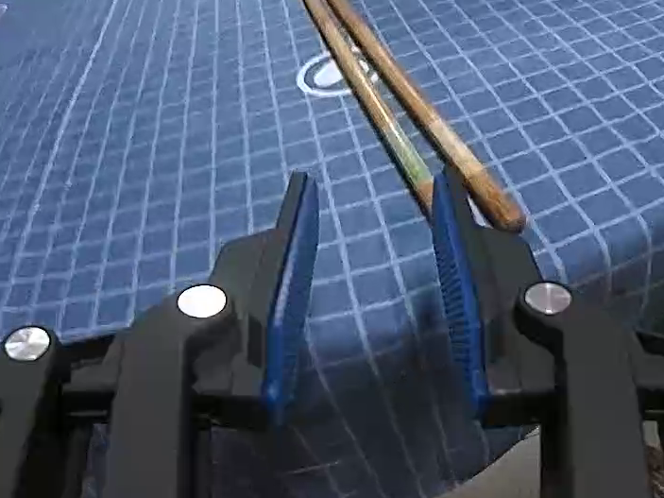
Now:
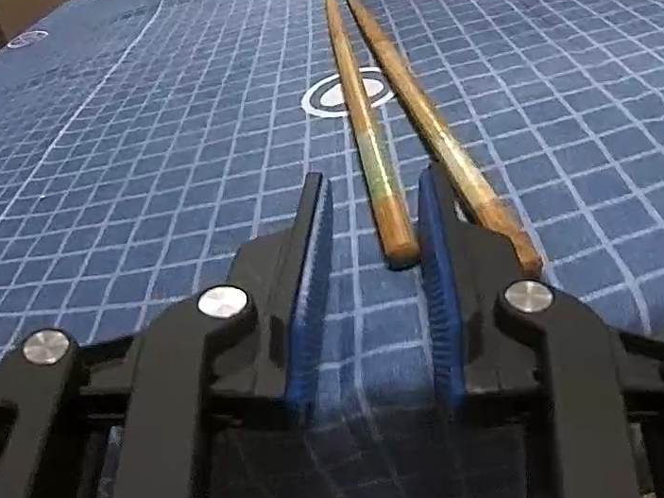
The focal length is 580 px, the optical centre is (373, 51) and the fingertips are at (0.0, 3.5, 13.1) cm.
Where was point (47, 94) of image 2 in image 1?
[34, 77]
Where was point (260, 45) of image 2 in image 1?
[239, 23]
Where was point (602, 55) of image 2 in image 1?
[553, 39]
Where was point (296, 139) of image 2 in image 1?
[299, 125]
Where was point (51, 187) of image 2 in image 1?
[75, 174]
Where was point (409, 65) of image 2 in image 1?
[387, 46]
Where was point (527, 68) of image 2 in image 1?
[491, 50]
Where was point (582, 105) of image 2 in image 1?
[541, 85]
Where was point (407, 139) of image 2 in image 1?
[401, 119]
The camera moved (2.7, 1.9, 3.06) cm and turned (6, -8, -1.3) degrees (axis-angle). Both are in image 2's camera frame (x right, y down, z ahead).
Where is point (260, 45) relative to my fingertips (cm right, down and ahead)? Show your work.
In image 1: (239, 23)
Lens distortion: small
With the camera's turn undone = (239, 23) rotated by (-6, 8, 1.3) degrees = (322, 82)
Shift in x = 322 − 260 = 62 px
Pixels from centre = 322 − 373 = -51 px
Depth = (focal length × move right − pixels from centre × move ahead) / shift = (580 × 2.7 − (-51) × 3.06) / 62 = (1566 − (-156.06)) / 62 = 1722.06 / 62 = 27.8 cm
Right of the camera = (x − centre x) × depth / focal length = (260 − 373) × 27.8 / 580 = -5.4 cm
Down from the camera = (y − centre y) × depth / focal length = (45 − 51) × 27.8 / 580 = -0.3 cm
Offset = (right, down, depth) − fingertips = (-5.4, -0.3, 27.8) − (0.0, 3.5, 13.1) = (-5.4, -3.8, 14.7) cm
Between the fingers? no
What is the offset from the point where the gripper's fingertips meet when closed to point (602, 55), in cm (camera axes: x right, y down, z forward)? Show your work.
In image 1: (553, 39)
Lens distortion: small
With the camera's turn undone = (553, 39) rotated by (-6, 8, 1.3) degrees = (647, 106)
Shift in y = 106 − 55 = 51 px
Pixels from centre = 106 − 51 = 55 px
Depth = (focal length × move down − pixels from centre × move ahead) / shift = (580 × 1.9 − 55 × 3.06) / 51 = (1102 − 168.3) / 51 = 933.7 / 51 = 18.3 cm
Right of the camera ≈ 7.6 cm
Down from the camera ≈ 0.1 cm
Offset = (right, down, depth) − fingertips = (7.6, 0.1, 18.3) − (0.0, 3.5, 13.1) = (7.6, -3.4, 5.2) cm
Between the fingers? no
